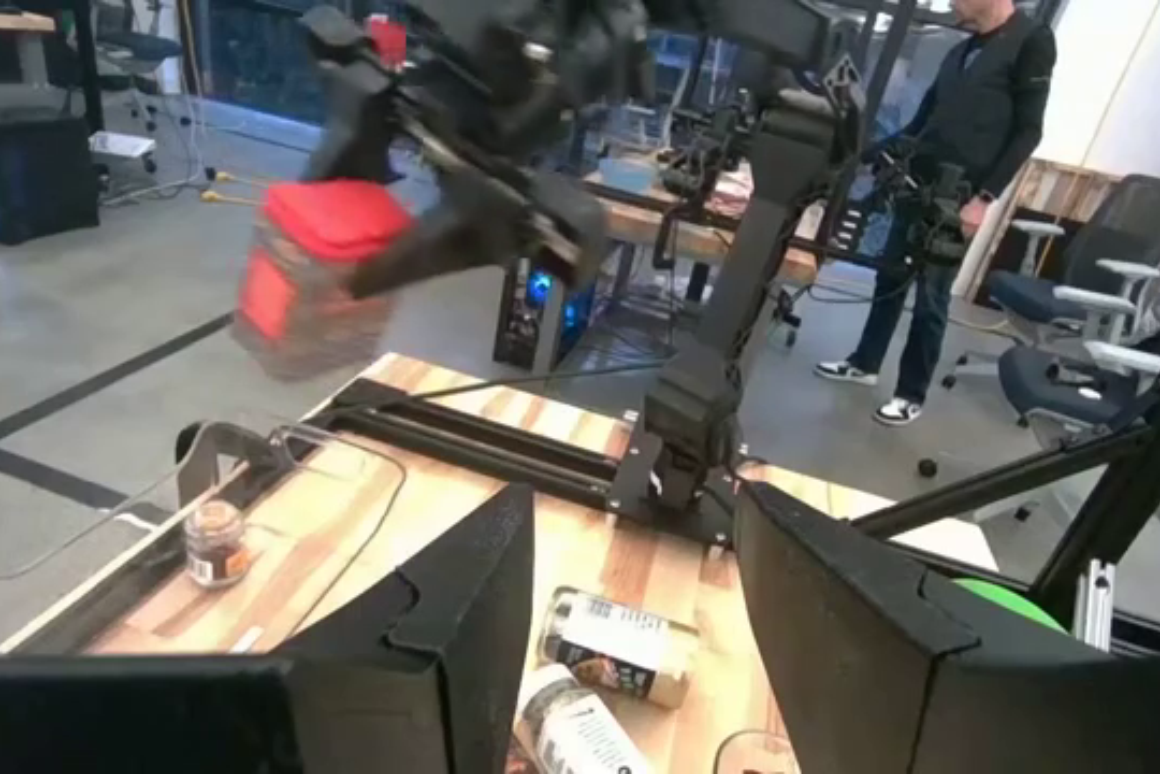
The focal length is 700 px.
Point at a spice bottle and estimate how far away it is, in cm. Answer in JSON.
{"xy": [218, 551], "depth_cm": 52.7}
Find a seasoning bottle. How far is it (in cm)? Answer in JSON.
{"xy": [628, 652], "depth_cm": 49.6}
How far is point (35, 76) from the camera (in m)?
3.180
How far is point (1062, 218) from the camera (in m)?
3.706
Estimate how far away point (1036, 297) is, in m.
2.949
